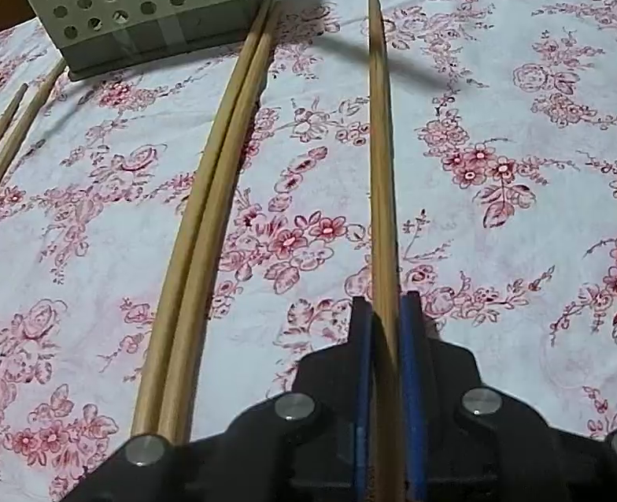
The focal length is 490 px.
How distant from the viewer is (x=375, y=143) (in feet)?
0.56

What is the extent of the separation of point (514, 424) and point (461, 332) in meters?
0.06

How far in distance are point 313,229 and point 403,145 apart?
4.8 cm

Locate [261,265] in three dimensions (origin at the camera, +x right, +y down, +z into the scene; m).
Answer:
(-0.015, 0.005, 0.157)

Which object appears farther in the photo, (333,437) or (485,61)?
(485,61)

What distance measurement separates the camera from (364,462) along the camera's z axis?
6.9cm

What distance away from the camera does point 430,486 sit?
0.213 ft

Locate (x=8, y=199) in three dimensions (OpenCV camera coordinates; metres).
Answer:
(-0.156, -0.021, 0.214)

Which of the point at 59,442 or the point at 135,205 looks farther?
the point at 135,205

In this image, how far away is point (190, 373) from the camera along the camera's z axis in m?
0.14

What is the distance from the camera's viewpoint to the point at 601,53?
0.18 meters

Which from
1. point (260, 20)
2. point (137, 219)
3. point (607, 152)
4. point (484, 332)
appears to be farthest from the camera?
point (260, 20)

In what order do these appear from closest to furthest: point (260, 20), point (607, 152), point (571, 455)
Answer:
point (571, 455) < point (607, 152) < point (260, 20)

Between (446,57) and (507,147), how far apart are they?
64 mm

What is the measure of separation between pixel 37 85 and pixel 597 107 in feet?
1.07

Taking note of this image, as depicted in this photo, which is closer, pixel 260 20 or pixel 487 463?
pixel 487 463

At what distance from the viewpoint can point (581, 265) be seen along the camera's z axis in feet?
0.42

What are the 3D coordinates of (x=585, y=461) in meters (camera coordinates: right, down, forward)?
(0.042, 0.035, 0.063)

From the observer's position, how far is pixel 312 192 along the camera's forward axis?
0.17m

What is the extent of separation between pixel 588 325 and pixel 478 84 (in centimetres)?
11.3

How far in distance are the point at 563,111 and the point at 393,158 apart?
0.07 m

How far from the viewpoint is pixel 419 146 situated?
17.0 centimetres

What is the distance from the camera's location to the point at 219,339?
0.14 meters
